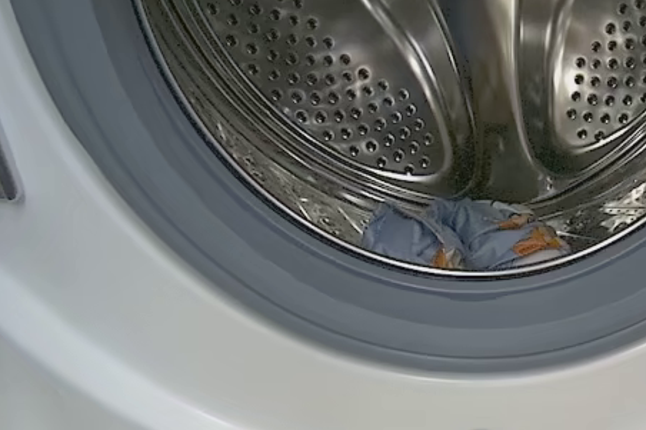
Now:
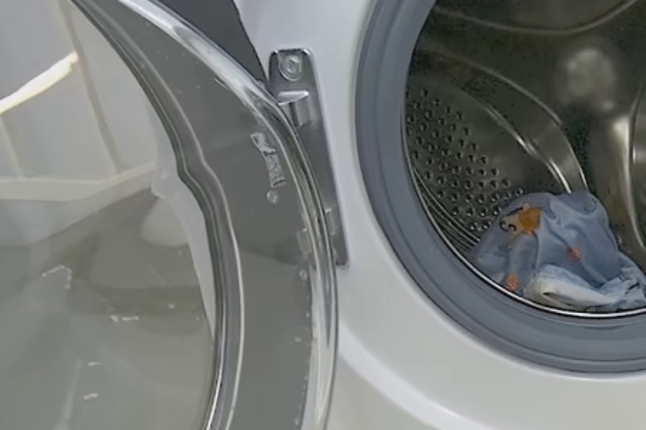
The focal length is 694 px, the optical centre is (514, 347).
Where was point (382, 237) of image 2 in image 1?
[83, 156]
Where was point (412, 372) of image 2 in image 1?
[164, 368]
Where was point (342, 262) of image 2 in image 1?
[5, 195]
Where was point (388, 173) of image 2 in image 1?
[67, 34]
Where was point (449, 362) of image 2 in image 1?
[224, 354]
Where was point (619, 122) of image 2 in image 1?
out of view
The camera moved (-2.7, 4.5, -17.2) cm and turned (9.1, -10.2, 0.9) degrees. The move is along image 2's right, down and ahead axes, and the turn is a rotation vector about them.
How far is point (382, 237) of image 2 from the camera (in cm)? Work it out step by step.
Match in image 1: (83, 156)
Lens distortion: too large to triangulate
Depth by eye ≈ 45.7 cm
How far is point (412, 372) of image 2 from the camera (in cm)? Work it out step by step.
Match in image 1: (164, 368)
Lens distortion: small
Corrected for the turn = (164, 368) rotated by (-9.1, 10.2, -0.9) degrees = (304, 479)
Disparity in x = 304 − 412 = -108 px
Pixels from centre = 304 − 514 = -210 px
Depth = (focal length × move right − pixels from centre × move ahead) / disparity = (694 × (-2.7) − (-210) × (-17.2)) / (-108) = (-1873.8 − 3612) / (-108) = -5485.8 / (-108) = 50.8 cm
